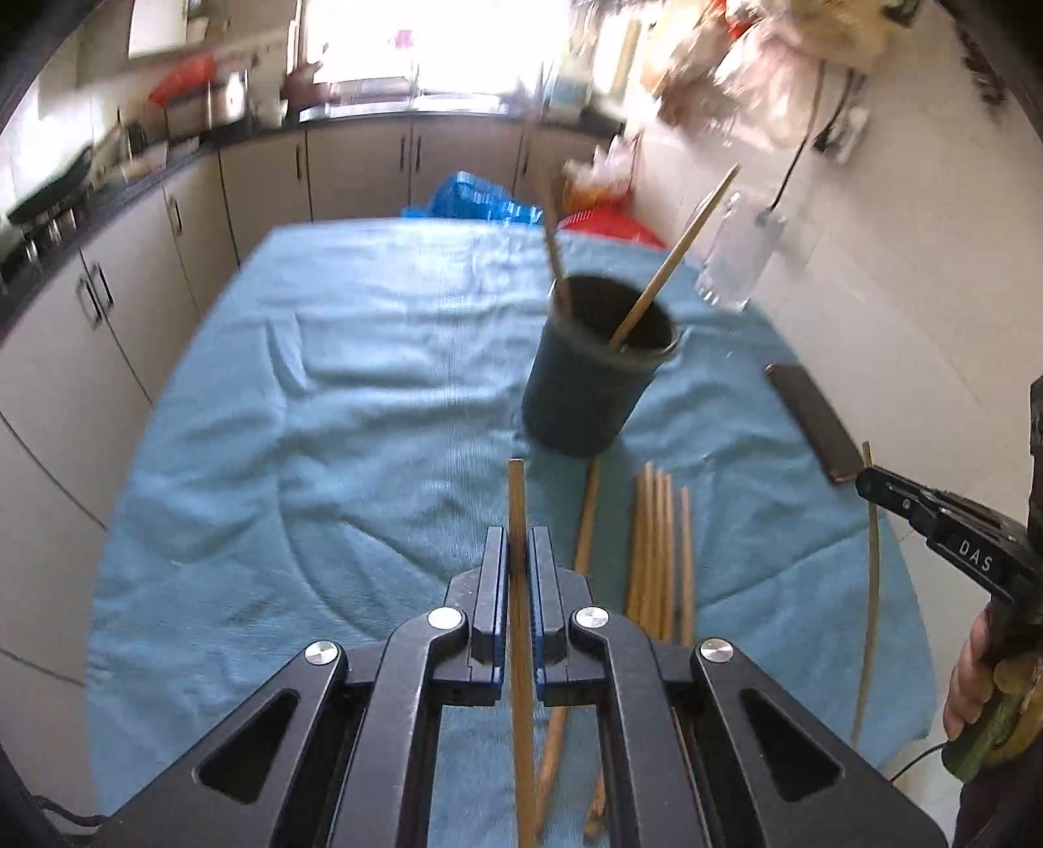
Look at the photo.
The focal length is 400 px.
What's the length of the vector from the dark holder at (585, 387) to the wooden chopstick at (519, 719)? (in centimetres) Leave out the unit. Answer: 19.3
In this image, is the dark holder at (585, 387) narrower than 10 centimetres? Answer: yes
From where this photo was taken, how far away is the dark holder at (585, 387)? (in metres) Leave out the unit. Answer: 0.249
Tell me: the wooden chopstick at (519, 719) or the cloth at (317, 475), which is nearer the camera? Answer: wooden chopstick
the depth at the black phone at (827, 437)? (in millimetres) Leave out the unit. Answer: 344
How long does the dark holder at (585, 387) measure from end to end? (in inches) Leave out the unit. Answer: 5.1
